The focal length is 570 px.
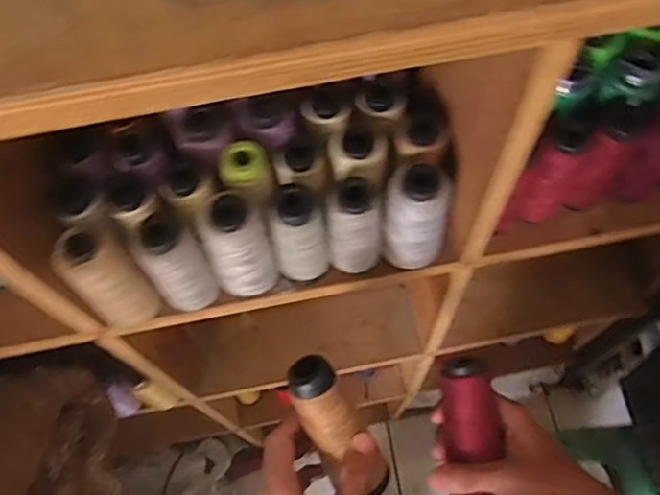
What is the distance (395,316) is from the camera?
0.815 m

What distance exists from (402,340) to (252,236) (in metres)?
0.431

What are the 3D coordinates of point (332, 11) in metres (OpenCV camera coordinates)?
(0.001, -0.104, 0.251)

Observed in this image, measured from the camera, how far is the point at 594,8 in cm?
25.7

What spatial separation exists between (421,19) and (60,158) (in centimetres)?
31.2

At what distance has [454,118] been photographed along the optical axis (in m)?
0.434

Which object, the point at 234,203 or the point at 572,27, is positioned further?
the point at 234,203

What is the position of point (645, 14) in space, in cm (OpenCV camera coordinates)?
(14.9, -11.0, 26.8)

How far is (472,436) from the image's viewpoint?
0.424 meters

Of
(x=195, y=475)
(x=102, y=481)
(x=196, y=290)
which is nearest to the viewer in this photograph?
(x=196, y=290)

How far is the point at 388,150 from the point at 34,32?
0.257m

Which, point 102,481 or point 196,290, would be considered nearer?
point 196,290

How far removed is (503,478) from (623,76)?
32.1 cm

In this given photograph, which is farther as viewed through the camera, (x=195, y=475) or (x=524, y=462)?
(x=195, y=475)

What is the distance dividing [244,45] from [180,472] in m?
1.087

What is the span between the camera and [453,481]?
0.417m

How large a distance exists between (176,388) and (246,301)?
0.293 meters

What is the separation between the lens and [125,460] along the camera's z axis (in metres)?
1.076

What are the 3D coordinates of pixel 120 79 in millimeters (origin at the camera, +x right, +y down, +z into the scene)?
(-92, -74, 249)

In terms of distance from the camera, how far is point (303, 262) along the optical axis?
18.23 inches

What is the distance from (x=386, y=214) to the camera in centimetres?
44.8

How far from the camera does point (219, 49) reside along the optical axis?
9.96 inches

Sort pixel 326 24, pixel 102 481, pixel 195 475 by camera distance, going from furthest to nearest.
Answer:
pixel 195 475
pixel 102 481
pixel 326 24
